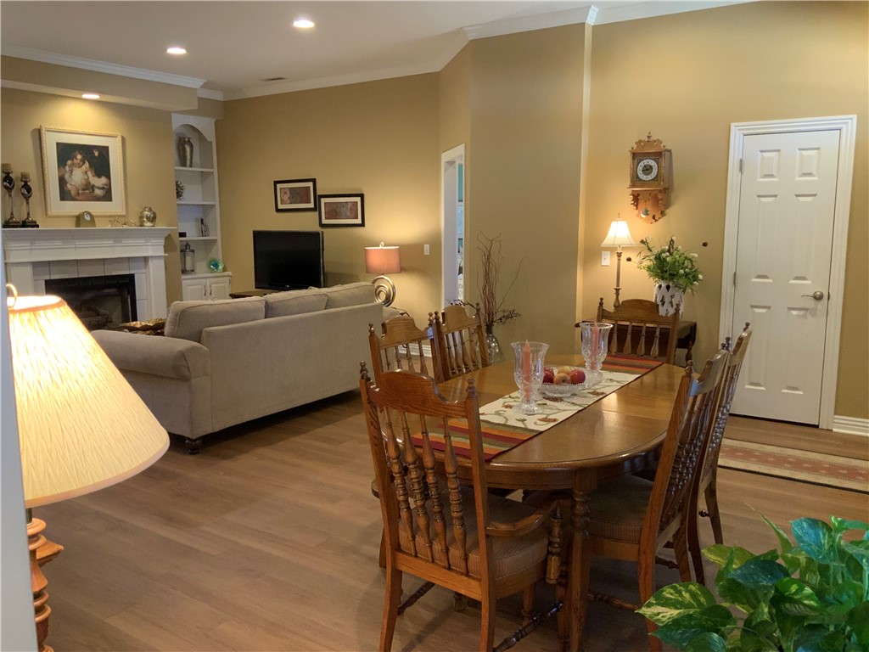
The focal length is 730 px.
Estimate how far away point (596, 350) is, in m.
3.020
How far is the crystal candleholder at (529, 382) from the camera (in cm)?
268.3
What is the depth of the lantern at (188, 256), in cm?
905.1
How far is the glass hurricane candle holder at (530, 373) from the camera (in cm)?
270.6
